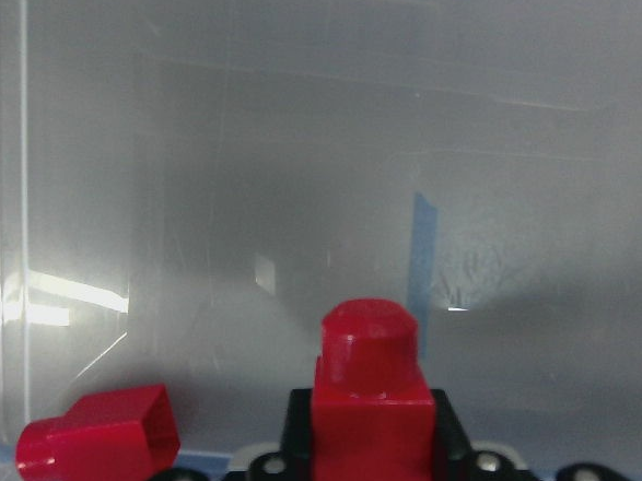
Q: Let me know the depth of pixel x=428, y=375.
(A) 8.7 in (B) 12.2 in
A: A
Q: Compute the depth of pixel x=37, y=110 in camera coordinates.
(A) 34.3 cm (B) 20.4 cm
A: B
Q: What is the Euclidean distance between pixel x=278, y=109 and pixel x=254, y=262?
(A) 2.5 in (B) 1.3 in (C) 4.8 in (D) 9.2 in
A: A
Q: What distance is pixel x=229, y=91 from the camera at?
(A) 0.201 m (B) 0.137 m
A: A
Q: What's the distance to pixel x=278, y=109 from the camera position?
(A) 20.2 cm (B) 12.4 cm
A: A
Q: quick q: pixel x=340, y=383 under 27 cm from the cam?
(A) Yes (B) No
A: A
